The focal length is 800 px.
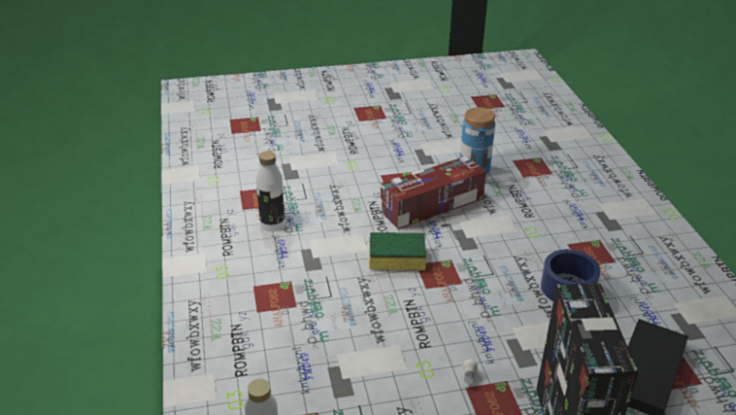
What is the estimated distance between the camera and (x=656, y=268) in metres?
1.430

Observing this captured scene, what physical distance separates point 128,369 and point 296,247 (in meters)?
0.869

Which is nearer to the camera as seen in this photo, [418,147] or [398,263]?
[398,263]

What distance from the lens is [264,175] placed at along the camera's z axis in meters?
1.439

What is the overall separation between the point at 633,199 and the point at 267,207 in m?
0.731

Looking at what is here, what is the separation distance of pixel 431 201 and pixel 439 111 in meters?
0.422

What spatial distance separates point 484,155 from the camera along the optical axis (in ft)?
5.322

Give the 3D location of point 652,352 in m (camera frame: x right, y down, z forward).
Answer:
(0.442, 0.224, 1.237)

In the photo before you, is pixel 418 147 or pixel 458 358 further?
pixel 418 147

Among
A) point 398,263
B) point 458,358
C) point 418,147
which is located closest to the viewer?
point 458,358

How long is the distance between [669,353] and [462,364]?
0.321m

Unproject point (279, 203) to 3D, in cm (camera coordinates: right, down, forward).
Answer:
(-16.4, -0.7, 147.7)

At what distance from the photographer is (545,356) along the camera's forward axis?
45.12 inches

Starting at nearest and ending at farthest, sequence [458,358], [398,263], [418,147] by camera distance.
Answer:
[458,358] → [398,263] → [418,147]

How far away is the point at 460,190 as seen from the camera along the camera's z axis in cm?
154.8

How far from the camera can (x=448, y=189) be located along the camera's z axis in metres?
1.527

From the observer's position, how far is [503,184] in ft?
5.382

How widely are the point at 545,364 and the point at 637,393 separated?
15.0 centimetres

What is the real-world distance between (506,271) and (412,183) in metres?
0.250

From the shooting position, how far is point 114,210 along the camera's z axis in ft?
8.696

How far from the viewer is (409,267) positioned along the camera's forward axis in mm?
1416

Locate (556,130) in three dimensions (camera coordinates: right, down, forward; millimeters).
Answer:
(431, -175, 1815)
